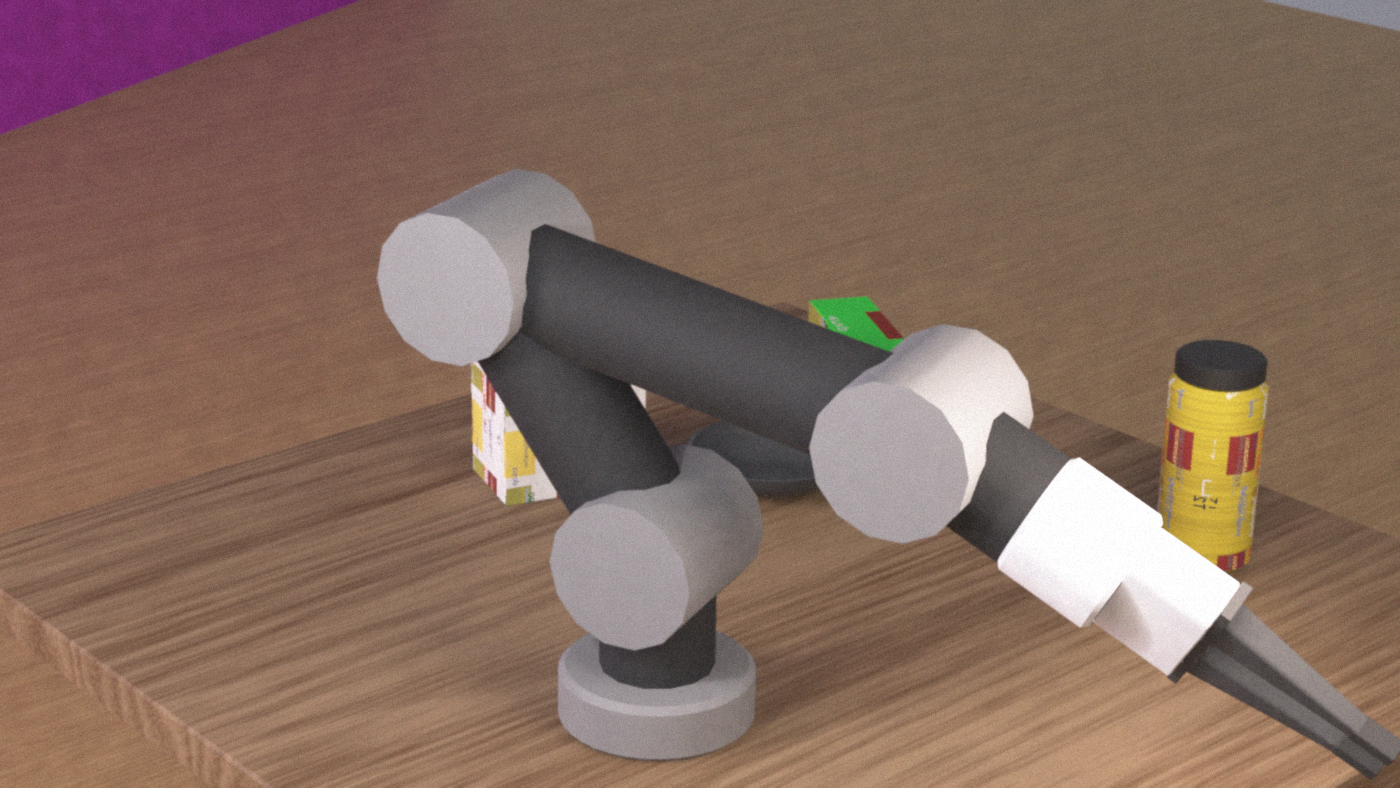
Looking through the camera, the jar located at x=1214, y=449 is about 5.2 feet away.
In the real scene, the spot at x=7, y=713 and the jar located at x=1214, y=449 are separated by 6.2 feet, point to point.
Looking at the spot at x=2, y=293 and the spot at x=7, y=713, what sits nearer the lens is the spot at x=7, y=713.
